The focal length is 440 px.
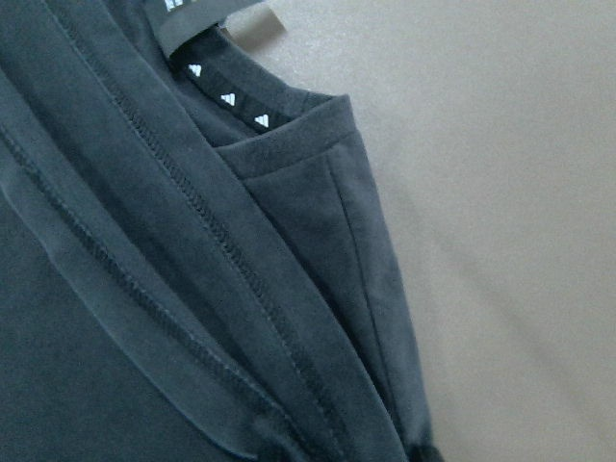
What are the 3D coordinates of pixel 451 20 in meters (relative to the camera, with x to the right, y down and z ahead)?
(0.062, -0.091, 0.193)

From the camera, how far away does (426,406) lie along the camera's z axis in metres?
0.154

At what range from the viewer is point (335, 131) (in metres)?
0.169

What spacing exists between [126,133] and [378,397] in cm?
13.9

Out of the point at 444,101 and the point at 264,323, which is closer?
the point at 264,323

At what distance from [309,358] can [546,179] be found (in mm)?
113

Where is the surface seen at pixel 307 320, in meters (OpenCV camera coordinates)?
(-0.001, 0.032, 0.158)

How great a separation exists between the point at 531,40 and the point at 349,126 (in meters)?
0.090

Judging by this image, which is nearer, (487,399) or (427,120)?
(487,399)

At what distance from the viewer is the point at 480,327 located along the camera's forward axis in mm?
161

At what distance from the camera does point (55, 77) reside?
190 mm

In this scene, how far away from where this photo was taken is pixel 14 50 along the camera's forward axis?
196 mm

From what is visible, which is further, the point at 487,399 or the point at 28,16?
the point at 28,16

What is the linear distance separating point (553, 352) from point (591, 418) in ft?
0.078

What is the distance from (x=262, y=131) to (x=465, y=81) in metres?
0.087

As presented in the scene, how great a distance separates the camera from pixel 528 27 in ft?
0.620

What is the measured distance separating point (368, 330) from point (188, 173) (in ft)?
0.296

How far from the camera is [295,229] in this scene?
6.56 inches

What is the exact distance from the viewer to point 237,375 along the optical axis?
158mm

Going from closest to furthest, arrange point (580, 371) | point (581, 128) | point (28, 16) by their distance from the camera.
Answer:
point (580, 371) → point (581, 128) → point (28, 16)

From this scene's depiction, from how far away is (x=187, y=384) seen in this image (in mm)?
159

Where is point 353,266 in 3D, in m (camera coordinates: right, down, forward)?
(0.016, 0.013, 0.160)

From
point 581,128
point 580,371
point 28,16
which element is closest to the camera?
point 580,371
